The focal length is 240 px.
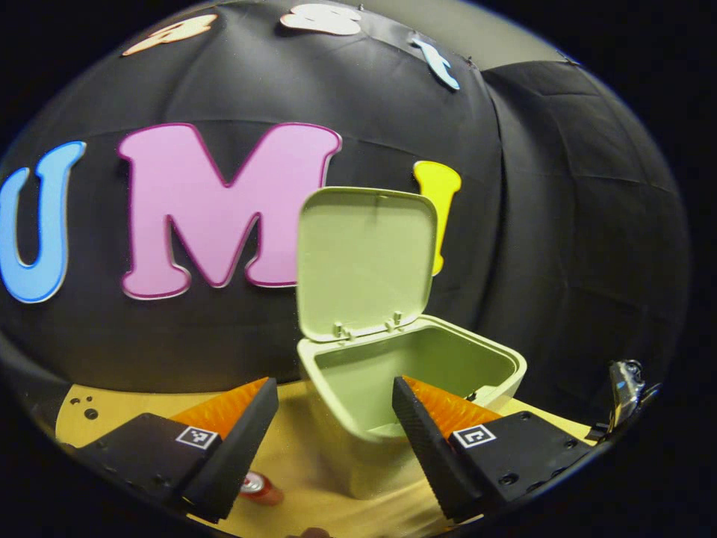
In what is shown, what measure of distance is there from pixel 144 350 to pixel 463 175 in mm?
834

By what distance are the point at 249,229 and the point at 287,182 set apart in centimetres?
10.0

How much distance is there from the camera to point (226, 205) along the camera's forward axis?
0.30 m

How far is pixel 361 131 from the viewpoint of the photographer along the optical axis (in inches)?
14.54

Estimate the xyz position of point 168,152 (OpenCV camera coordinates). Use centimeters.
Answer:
(-26.5, -20.0, 22.4)

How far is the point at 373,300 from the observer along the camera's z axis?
278mm

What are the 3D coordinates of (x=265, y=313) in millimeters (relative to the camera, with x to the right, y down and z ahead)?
(-159, 87, 381)

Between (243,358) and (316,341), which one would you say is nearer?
(316,341)

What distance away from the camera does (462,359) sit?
0.25 metres

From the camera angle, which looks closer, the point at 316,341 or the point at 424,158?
the point at 316,341

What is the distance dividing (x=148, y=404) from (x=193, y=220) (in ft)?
1.68

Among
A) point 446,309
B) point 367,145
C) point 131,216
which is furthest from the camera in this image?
point 446,309

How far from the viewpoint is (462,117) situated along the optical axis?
1.623ft

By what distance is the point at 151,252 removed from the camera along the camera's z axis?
25.4 centimetres

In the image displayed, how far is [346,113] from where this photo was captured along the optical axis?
34.5cm

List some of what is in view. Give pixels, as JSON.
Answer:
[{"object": "garbage bin", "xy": [358, 453]}, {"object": "bench", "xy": [299, 463]}, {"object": "pop can", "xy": [260, 487]}]

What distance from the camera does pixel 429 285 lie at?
315 mm

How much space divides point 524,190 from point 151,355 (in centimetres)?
105.0
